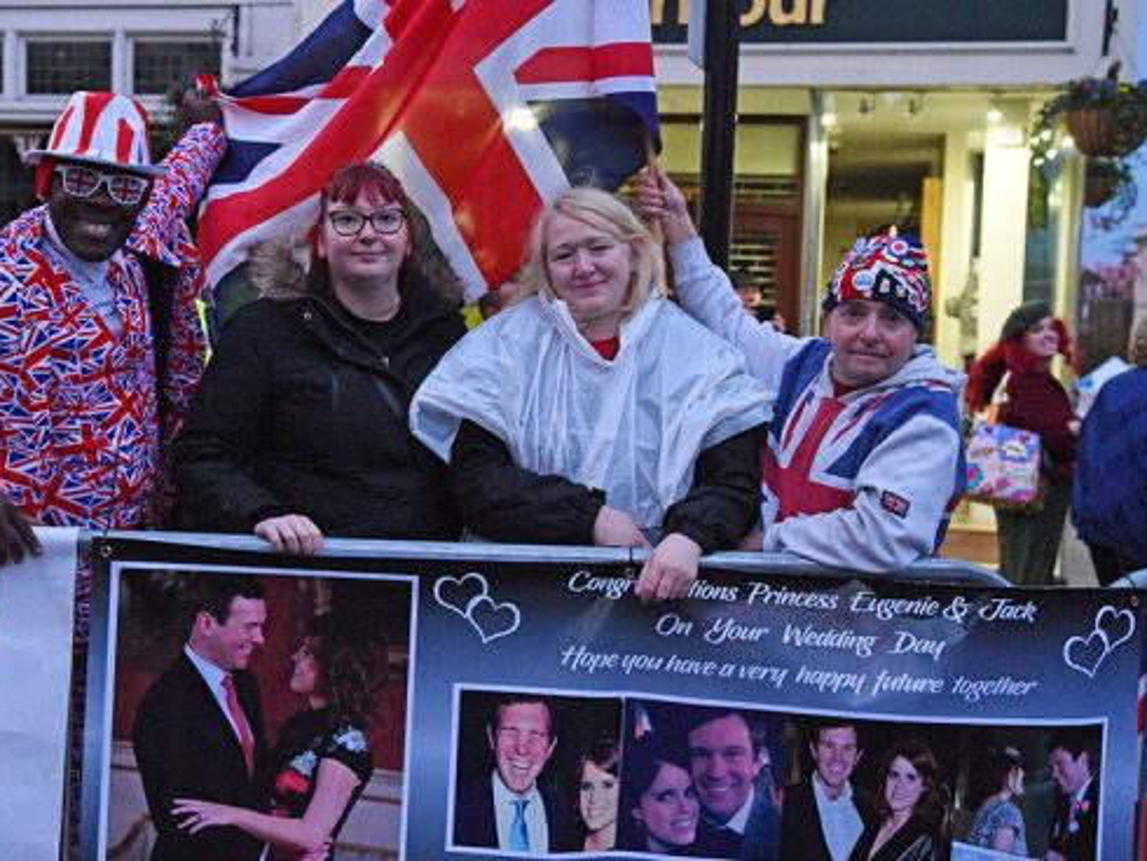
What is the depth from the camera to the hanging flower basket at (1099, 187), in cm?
1030.5
